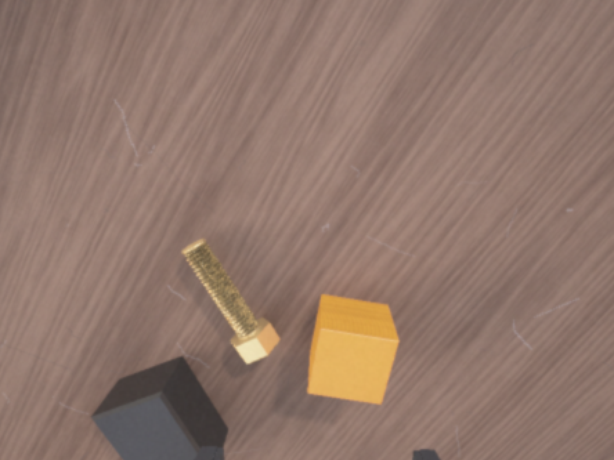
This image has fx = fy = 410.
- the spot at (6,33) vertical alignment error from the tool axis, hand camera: up 10.7 cm
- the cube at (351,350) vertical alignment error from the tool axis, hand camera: up 0.5 cm
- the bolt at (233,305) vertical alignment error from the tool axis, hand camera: up 1.4 cm
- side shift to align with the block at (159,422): left 6.0 cm
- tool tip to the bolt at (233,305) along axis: 5.7 cm
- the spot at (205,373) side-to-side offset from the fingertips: left 5.0 cm
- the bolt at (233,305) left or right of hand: left
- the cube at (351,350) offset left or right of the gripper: right 1.1 cm
